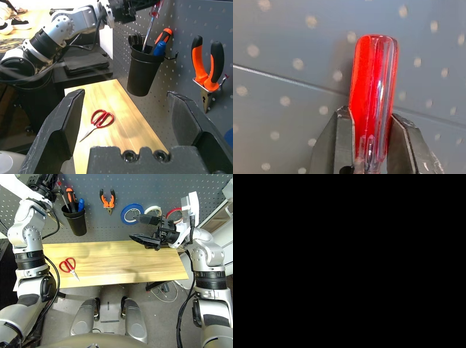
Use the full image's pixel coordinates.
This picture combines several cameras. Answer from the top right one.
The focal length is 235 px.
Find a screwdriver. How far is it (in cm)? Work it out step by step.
Pixel: (372, 93)
Opposite edges: (349, 108), (391, 113)
Span in the image = √((391 - 349)² + (113 - 108)²) = 42 px
True span ≈ 2.1 cm
Depth = focal length × true span / span in the image = 235 × 2.1 / 42 = 11.8 cm
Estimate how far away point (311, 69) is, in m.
0.131
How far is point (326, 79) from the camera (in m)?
0.136
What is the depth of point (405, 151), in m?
0.092
